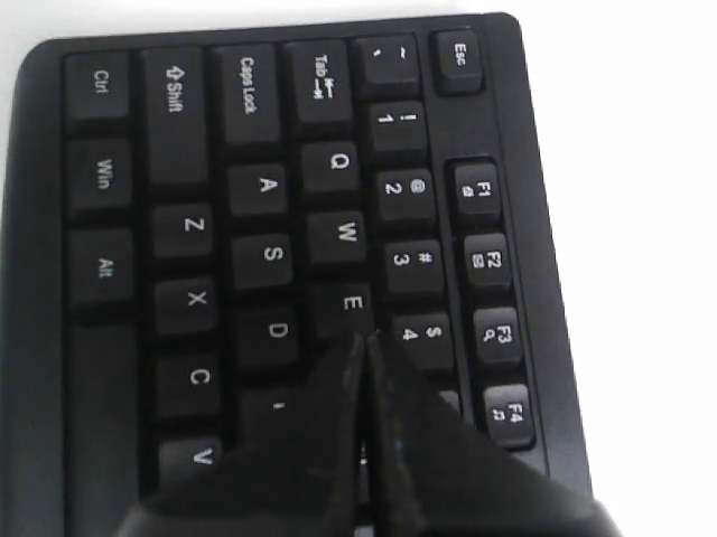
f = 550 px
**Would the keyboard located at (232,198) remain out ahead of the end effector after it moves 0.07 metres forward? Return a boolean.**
False

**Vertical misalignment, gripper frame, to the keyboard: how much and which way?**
Up by 0.036 metres

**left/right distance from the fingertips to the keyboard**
Left by 0.033 metres

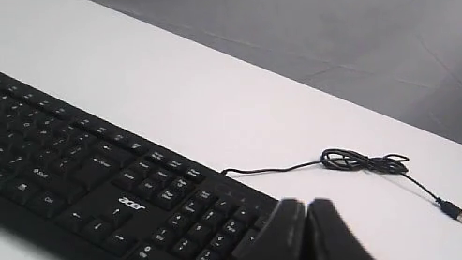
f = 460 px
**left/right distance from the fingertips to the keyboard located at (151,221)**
Left by 0.113 metres

